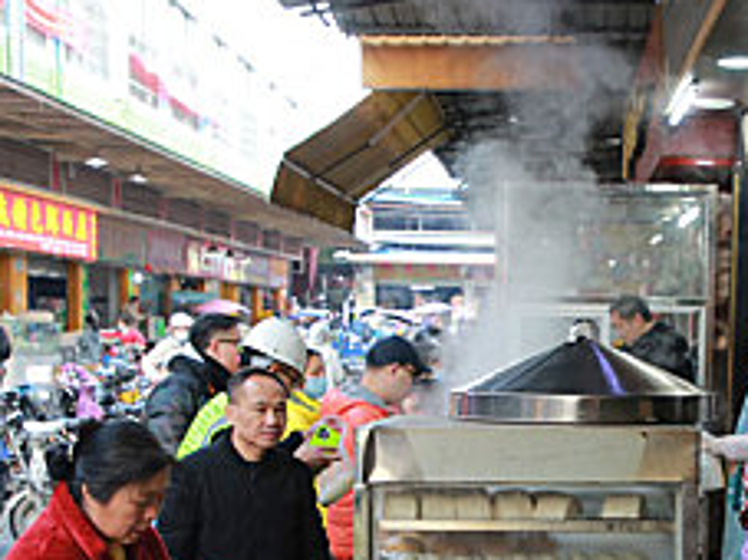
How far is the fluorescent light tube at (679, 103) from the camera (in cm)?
855.5
